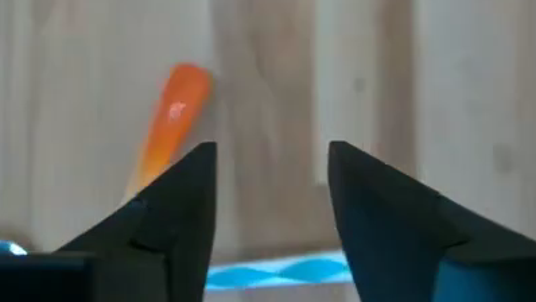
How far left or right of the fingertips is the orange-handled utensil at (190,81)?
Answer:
Left: 28 mm
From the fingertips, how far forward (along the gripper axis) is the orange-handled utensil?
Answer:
63 mm
